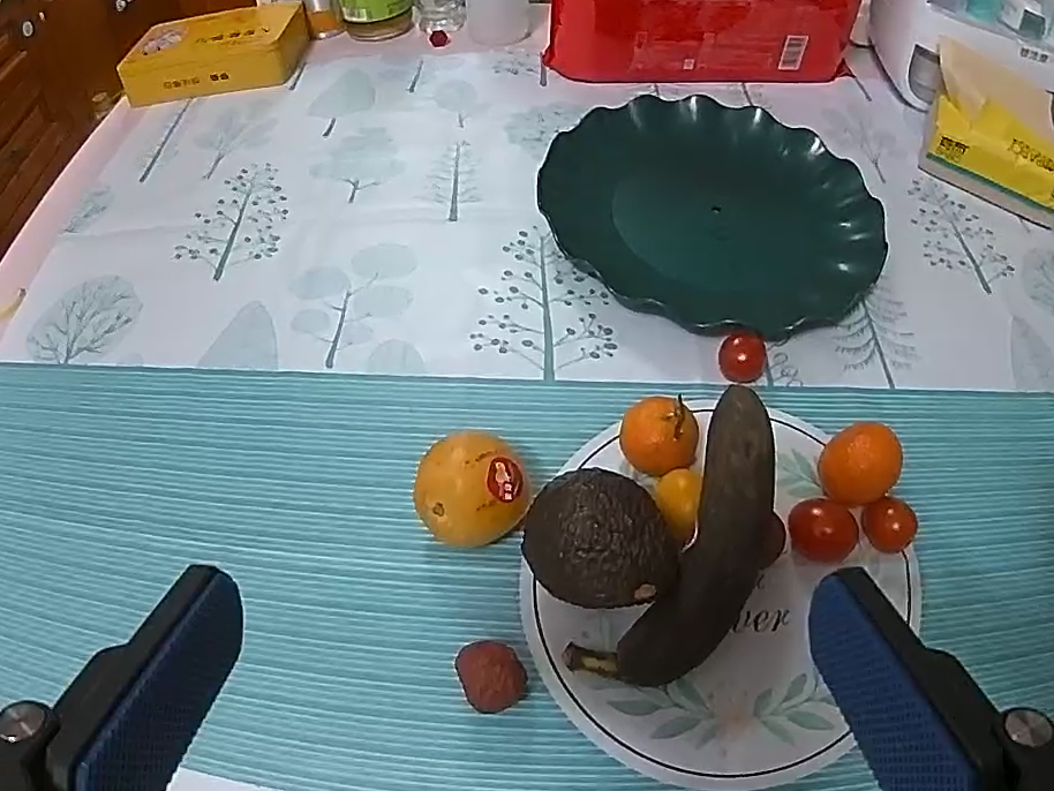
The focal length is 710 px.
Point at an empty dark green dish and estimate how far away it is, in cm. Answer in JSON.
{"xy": [713, 213], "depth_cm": 46.9}
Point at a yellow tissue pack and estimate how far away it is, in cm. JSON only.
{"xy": [998, 138], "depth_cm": 46.0}
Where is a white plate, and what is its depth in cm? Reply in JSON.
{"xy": [719, 721], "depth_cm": 28.2}
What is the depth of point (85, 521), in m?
0.344
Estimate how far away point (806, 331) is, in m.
0.413
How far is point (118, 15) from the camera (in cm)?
152.2
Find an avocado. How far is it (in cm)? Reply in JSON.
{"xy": [597, 536], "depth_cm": 28.0}
